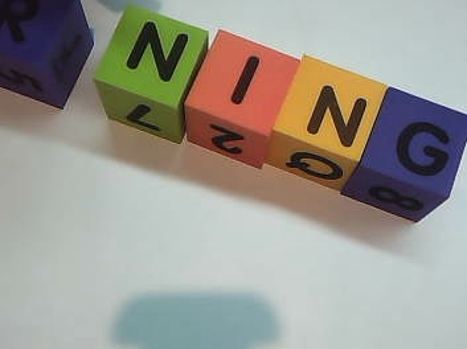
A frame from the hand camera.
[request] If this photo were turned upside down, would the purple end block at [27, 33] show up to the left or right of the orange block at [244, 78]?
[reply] right
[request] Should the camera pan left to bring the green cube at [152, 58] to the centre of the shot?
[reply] yes
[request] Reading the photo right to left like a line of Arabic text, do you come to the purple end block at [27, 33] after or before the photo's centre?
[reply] after
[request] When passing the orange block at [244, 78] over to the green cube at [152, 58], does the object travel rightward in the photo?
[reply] no
